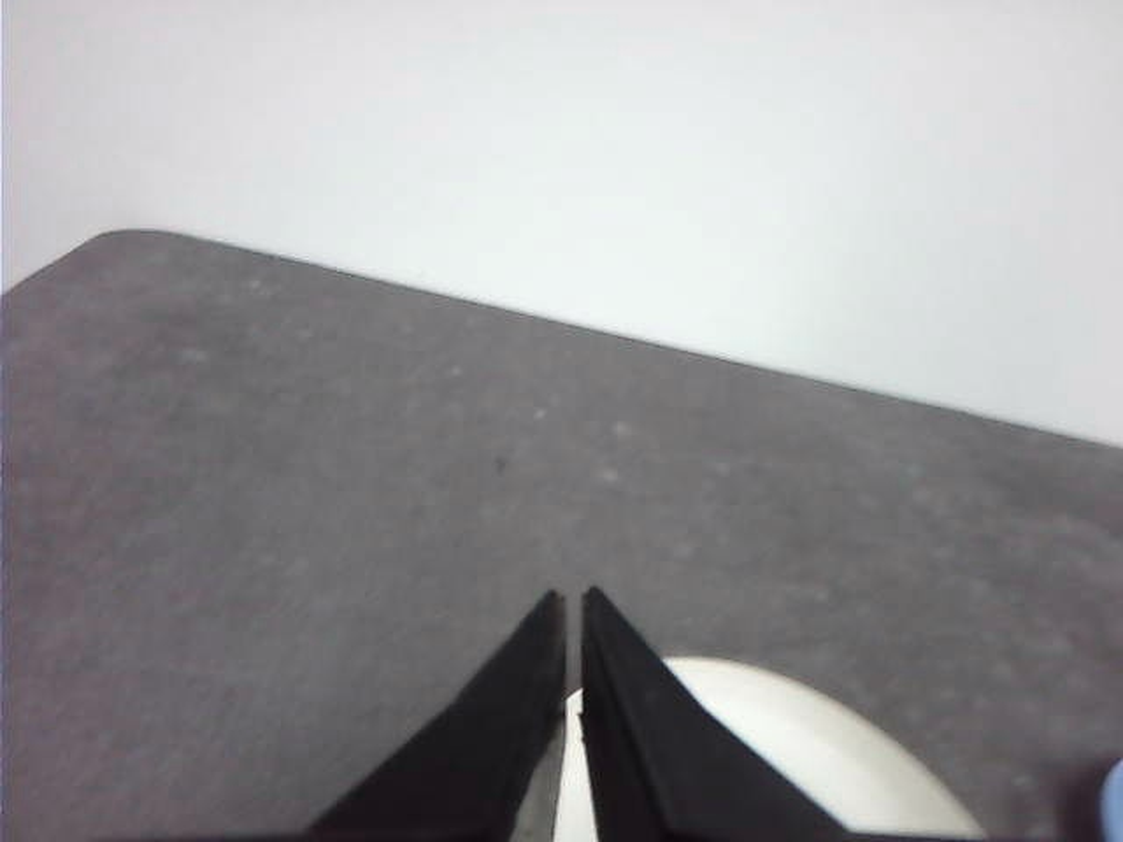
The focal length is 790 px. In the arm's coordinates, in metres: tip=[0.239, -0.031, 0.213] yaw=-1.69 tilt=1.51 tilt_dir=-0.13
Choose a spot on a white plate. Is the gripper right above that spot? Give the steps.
White plate: at (788, 755)
Going straight down, the gripper lands: below the image
Error right in the image ≈ 0.144 m
Error up in the image ≈ 0.169 m
Image right, in the arm's axes = (cos(yaw), sin(yaw)) = (cos(-1.69), sin(-1.69)) = (-0.119, -0.993)
Image up, in the arm's axes = (-sin(yaw), cos(yaw)) = (0.993, -0.119)
Move = error right · image right + error up · image up = 0.144 · (-0.119, -0.993) + 0.169 · (0.993, -0.119) = (0.151, -0.163) m
Target = tip + move = (0.239, -0.031) + (0.151, -0.163) = (0.390, -0.194) m
Distance to move = √(0.151² + (-0.163)²) = 0.222 m
Lined up (within 0.02 m)? 0.222 ≥ 0.02, so no
